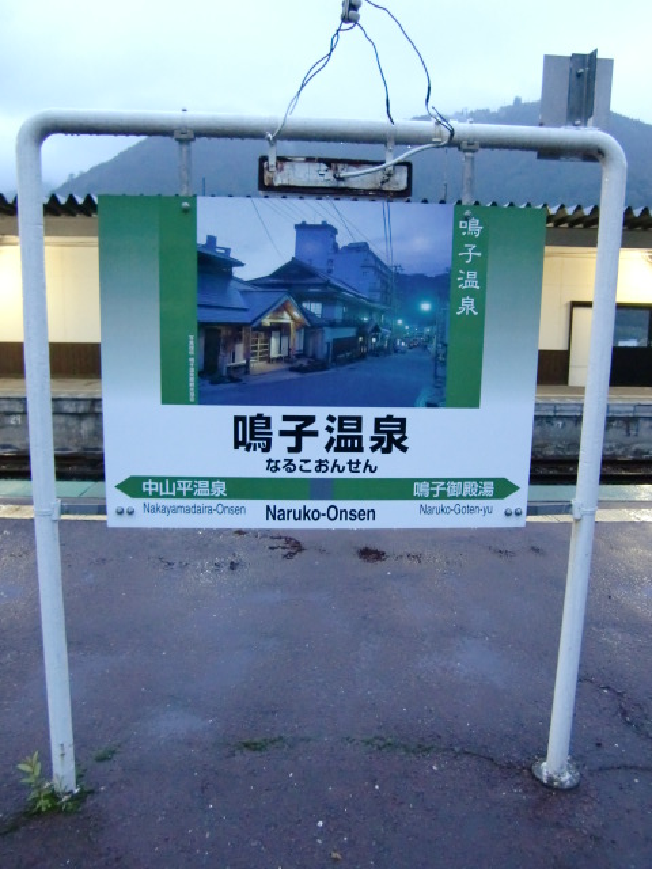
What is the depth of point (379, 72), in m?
1.78
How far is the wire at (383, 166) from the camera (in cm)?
181.7
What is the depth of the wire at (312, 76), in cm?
179.1
